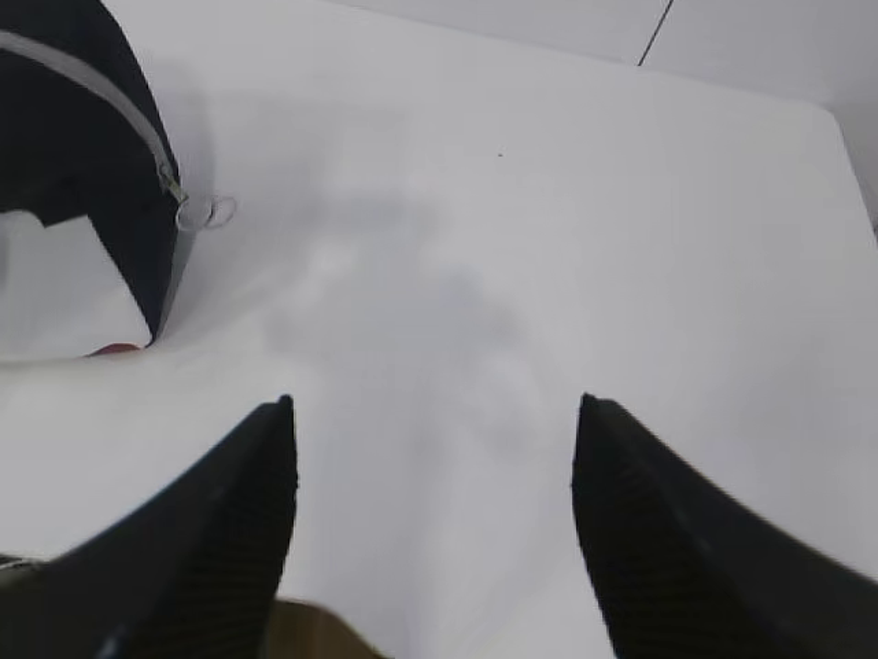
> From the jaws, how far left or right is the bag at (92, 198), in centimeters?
18.1 cm to the left
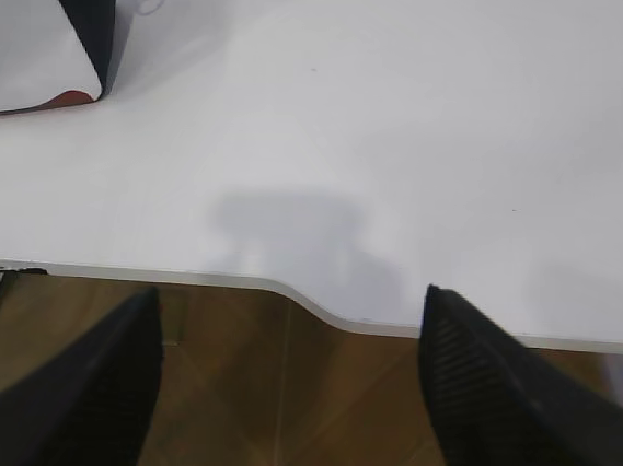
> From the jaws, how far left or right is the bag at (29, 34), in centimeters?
17.2 cm to the left
